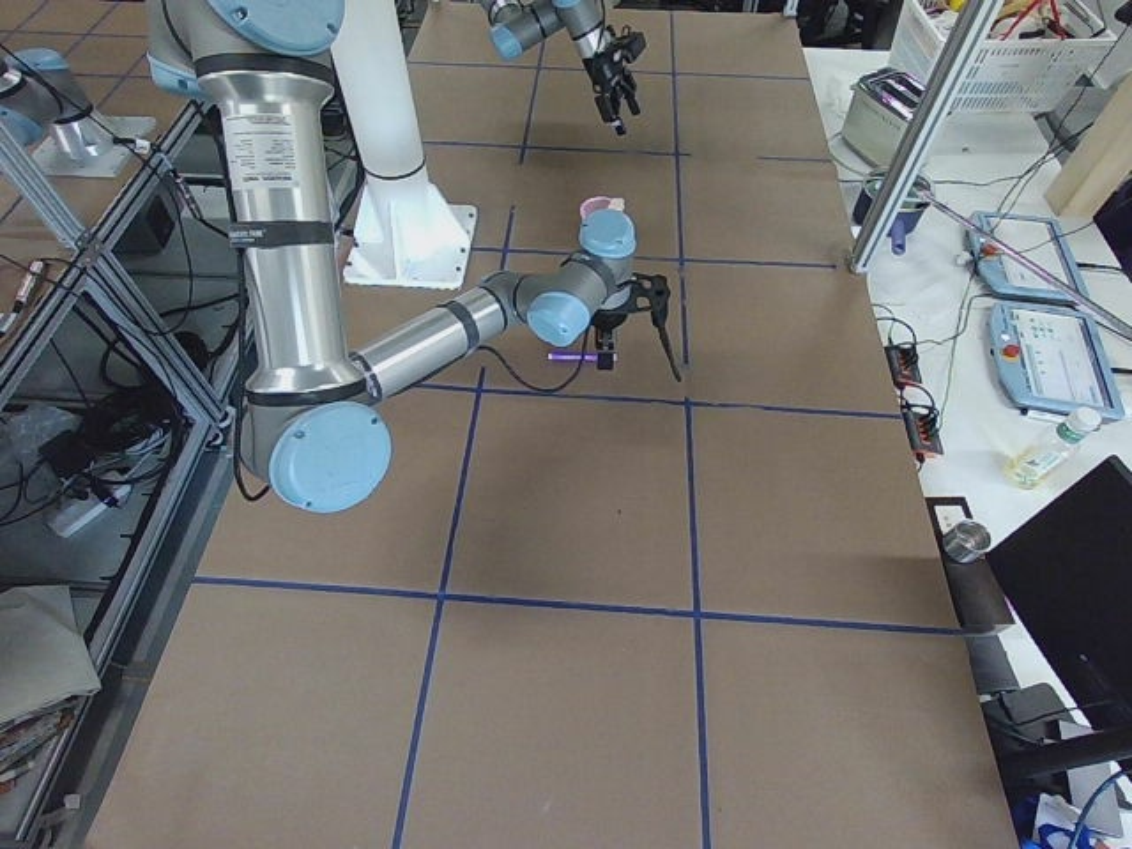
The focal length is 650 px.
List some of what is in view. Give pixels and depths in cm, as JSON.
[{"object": "small metal cup", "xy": [966, 542], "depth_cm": 108.7}, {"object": "clear plastic bottle", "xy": [1030, 466], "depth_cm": 120.8}, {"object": "white plastic crate", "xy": [1030, 50], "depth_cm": 183.1}, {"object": "aluminium frame post", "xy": [968, 41], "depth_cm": 102.9}, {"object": "black monitor", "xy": [1065, 575], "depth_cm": 85.8}, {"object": "orange black connector strip", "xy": [924, 425], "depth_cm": 128.1}]
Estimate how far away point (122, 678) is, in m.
1.73
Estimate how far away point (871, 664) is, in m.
0.96
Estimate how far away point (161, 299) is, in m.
2.41
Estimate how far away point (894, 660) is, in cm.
96.9
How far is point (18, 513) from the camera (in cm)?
190.8
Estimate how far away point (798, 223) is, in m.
1.54
